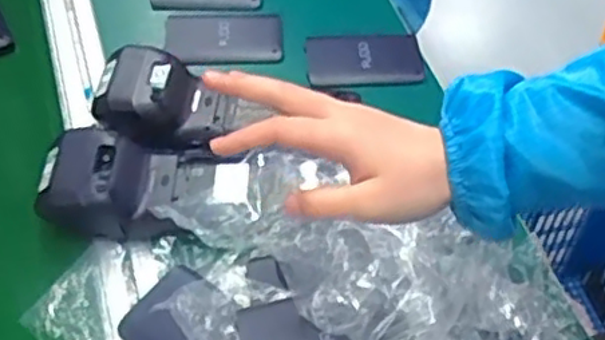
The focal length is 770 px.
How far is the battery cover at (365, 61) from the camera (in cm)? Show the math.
Opposite edges: (306, 64), (423, 59)
Physical span ≈ 11.5 cm
Span in pixels = sqrt((423 - 306)^2 + (64 - 59)^2) = 117 px
Depth = focal length * physical span / span in pixels = 770 * 11.5 / 117 = 75.7 cm
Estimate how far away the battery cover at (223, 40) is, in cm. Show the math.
Opposite edges: (164, 39), (282, 39)
Physical span ≈ 11.8 cm
Span in pixels = 282 - 164 = 118 px
Depth = focal length * physical span / span in pixels = 770 * 11.8 / 118 = 77.0 cm
